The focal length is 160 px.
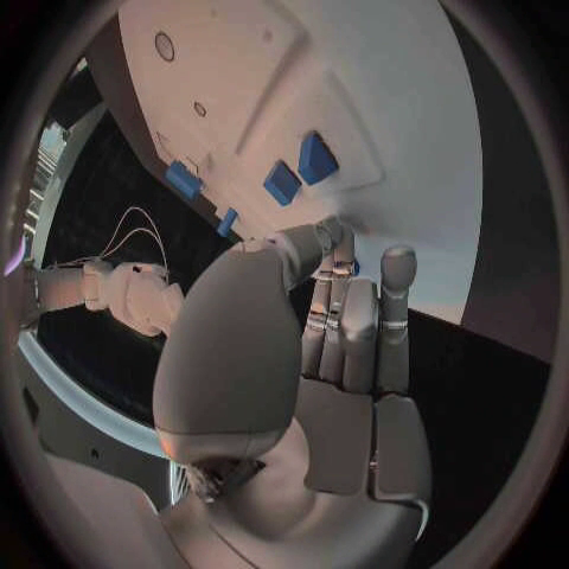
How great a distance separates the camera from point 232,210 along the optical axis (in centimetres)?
21.1

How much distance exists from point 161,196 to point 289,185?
62.0 centimetres

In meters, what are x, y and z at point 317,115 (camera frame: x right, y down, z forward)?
(0.014, -0.062, 0.057)

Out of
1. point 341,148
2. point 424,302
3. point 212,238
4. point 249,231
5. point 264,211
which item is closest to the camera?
point 341,148

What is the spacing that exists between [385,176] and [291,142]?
54 millimetres

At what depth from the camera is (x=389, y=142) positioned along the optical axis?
5.2cm

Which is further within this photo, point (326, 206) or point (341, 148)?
point (326, 206)

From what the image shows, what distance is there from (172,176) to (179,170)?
0.01 meters

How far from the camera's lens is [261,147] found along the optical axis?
9.6cm

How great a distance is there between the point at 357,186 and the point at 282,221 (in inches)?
4.06

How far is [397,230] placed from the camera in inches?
3.53

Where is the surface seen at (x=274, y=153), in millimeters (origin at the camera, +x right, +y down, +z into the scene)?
(-7, -71, 95)

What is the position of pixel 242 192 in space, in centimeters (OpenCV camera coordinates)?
(-5.0, -8.7, 17.4)

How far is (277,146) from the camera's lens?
8.7 cm

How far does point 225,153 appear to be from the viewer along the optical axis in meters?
0.12

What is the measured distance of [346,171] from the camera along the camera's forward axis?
7.4 cm

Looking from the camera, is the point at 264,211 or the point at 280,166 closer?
the point at 280,166

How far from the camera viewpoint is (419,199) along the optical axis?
0.06m

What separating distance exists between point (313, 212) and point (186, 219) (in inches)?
23.65

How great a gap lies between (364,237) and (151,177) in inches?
26.80

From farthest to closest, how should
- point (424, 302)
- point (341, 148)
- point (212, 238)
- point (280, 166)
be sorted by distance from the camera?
1. point (212, 238)
2. point (424, 302)
3. point (280, 166)
4. point (341, 148)

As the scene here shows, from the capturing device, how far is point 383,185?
7.2 cm

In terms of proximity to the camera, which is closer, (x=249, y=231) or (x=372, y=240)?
(x=372, y=240)
